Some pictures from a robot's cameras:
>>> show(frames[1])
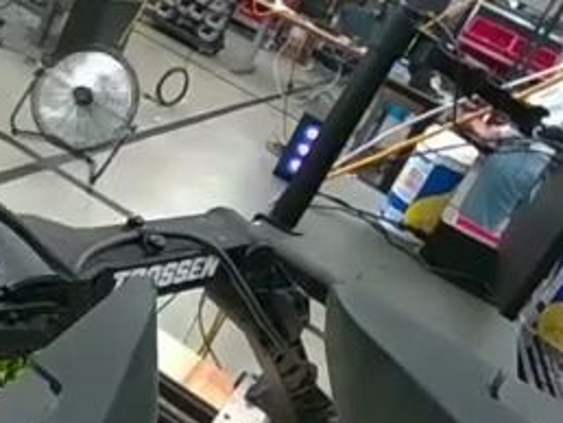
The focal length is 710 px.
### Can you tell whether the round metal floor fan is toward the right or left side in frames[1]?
left

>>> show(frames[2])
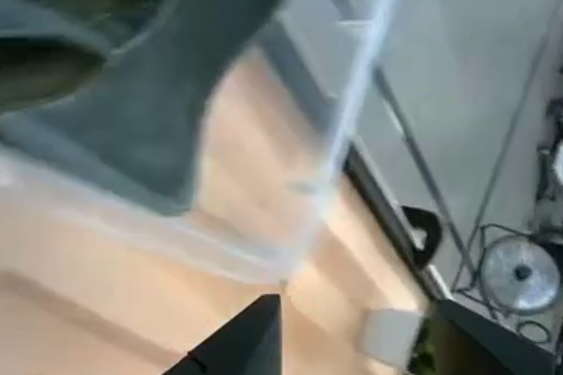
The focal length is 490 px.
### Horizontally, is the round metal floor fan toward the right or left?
right

